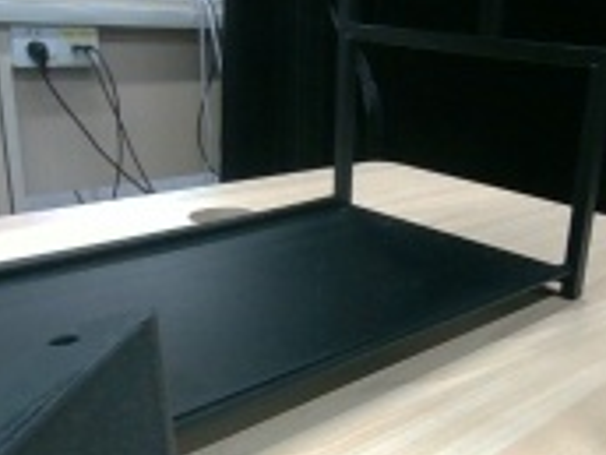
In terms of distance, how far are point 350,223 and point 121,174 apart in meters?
1.466

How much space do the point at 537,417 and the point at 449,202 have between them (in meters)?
0.339

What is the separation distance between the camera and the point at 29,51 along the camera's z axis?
172.3 cm

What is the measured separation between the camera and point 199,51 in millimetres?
1964

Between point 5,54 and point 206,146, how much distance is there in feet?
1.630

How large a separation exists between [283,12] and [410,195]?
97.6 cm

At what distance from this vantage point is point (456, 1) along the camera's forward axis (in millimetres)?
1403

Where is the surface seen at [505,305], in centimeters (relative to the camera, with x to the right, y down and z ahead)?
(11.4, 4.4, 41.9)

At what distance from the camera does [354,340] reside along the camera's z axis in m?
0.342

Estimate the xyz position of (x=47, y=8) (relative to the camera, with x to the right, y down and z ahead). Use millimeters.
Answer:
(-495, -435, 1719)

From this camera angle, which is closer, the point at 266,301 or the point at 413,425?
the point at 413,425

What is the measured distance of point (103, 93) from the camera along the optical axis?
1.841m

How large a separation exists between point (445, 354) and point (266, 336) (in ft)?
0.276

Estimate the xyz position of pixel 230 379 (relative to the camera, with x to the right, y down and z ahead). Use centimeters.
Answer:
(-2.7, 6.0, 31.2)

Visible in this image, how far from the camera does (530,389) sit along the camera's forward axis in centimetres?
32.2

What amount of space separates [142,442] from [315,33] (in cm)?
149.8

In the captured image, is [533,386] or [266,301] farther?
[266,301]

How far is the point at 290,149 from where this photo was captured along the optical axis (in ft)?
5.174

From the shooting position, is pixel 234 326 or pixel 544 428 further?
pixel 234 326

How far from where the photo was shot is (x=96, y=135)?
1860 mm

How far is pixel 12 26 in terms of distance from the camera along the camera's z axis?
66.83 inches
